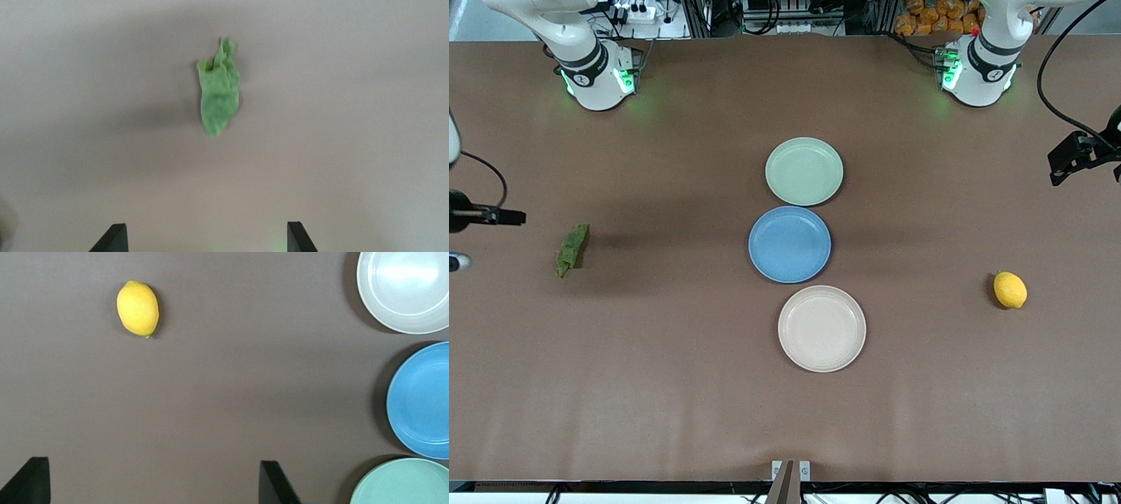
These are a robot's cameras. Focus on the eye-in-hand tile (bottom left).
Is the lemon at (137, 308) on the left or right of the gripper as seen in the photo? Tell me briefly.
The lemon at (137, 308) lies to the gripper's left.
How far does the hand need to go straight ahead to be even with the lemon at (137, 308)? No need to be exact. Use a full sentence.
Only counting the approach direction, the lemon at (137, 308) is forward of the fingertip plane by 39 cm.
